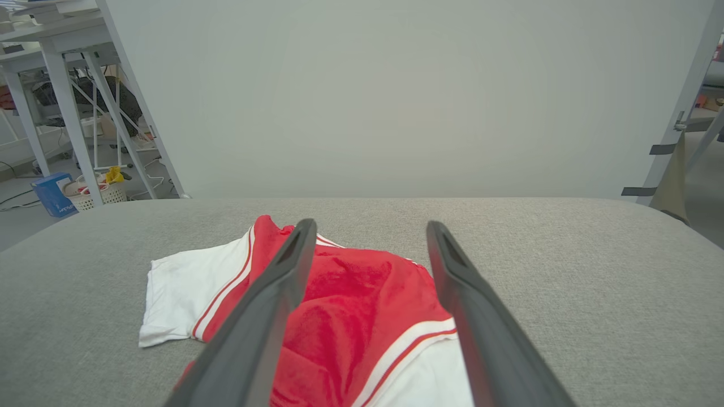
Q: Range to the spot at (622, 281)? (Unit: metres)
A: 0.26 m
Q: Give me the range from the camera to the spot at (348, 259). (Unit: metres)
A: 0.25 m
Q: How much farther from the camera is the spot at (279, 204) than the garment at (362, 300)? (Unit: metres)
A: 0.23 m
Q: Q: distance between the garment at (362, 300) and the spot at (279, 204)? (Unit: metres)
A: 0.28 m
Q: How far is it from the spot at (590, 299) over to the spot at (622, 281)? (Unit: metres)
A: 0.05 m
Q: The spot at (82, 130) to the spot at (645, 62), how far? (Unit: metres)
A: 1.61 m
